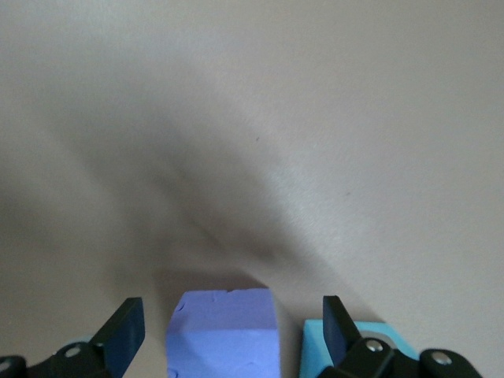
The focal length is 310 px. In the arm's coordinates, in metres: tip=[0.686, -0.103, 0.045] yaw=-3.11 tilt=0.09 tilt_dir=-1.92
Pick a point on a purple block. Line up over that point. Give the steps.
Purple block: at (223, 332)
Where the gripper would land: (235, 275)
Gap right in the picture: about -0.005 m
Gap up in the picture: about -0.012 m
Picture right, in the arm's axes = (cos(yaw), sin(yaw)) = (cos(-3.11), sin(-3.11)) = (-1.000, -0.032)
Picture up, in the arm's axes = (-sin(yaw), cos(yaw)) = (0.032, -1.000)
Move = gap right * picture right + gap up * picture up = -0.005 * (-1.000, -0.032) + (-0.012) * (0.032, -1.000) = (0.005, 0.012) m
Target = tip + move = (0.686, -0.103) + (0.005, 0.012) = (0.691, -0.091) m
Length of the move = sqrt(0.005^2 + 0.012^2) = 0.013 m
Already lined up (within 0.02 m)? 0.013 < 0.02, so yes
